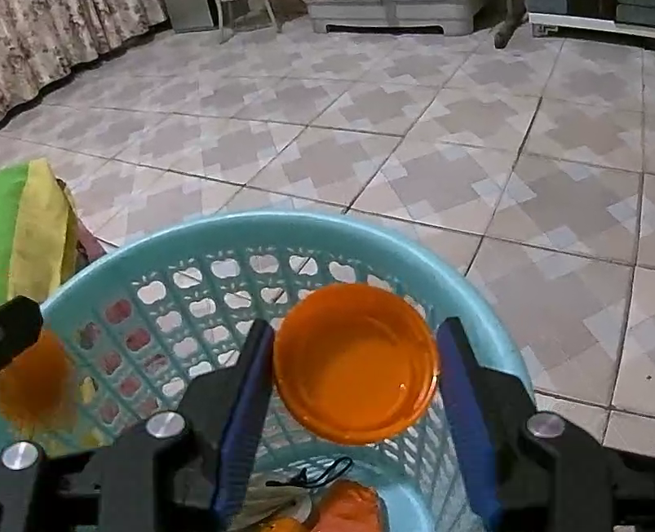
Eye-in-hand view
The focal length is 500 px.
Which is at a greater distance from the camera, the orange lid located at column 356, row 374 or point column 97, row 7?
The more distant is point column 97, row 7.
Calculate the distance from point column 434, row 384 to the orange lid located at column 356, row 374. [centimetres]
~1.9 centimetres
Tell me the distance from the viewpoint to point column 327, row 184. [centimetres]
Point column 327, row 184 sits about 117.1 centimetres away.
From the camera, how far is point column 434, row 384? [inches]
Approximately 4.7 inches.
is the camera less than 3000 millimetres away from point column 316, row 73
yes
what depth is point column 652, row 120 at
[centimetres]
About 109.7 centimetres.
